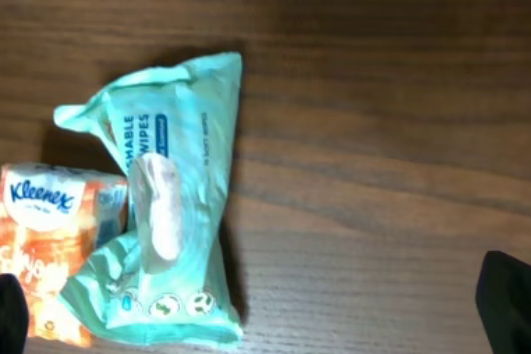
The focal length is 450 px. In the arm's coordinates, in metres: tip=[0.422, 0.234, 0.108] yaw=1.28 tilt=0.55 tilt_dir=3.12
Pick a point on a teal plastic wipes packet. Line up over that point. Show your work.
Teal plastic wipes packet: pixel (145, 294)
Going straight down, the gripper lands at: (279, 240)
Offset right in the image ≈ -0.046 m
Offset up in the image ≈ -0.016 m
Image right, in the arm's axes = (cos(yaw), sin(yaw)) = (cos(1.28), sin(1.28)) = (0.287, 0.958)
Image up, in the arm's axes = (-sin(yaw), cos(yaw)) = (-0.958, 0.287)
Move = offset right * image right + offset up * image up = -0.046 * (0.287, 0.958) + (-0.016) * (-0.958, 0.287) = (0.002, -0.049) m
Target = tip + move = (0.422, 0.234) + (0.002, -0.049) = (0.424, 0.185) m
Distance to move = sqrt(0.002^2 + (-0.049)^2) = 0.049 m
Lined up to begin with (within 0.02 m)? 0.049 >= 0.02, so no
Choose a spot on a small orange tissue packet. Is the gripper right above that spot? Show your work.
Small orange tissue packet: pixel (62, 204)
Going straight down, the gripper lands at: (279, 240)
Offset right in the image ≈ -0.087 m
Offset up in the image ≈ 0.017 m
Image right, in the arm's axes = (cos(yaw), sin(yaw)) = (cos(1.28), sin(1.28)) = (0.287, 0.958)
Image up, in the arm's axes = (-sin(yaw), cos(yaw)) = (-0.958, 0.287)
Move = offset right * image right + offset up * image up = -0.087 * (0.287, 0.958) + 0.017 * (-0.958, 0.287) = (-0.041, -0.078) m
Target = tip + move = (0.422, 0.234) + (-0.041, -0.078) = (0.381, 0.156) m
Distance to move = sqrt((-0.041)^2 + (-0.078)^2) = 0.088 m
Lined up (within 0.02 m)? 0.088 >= 0.02, so no
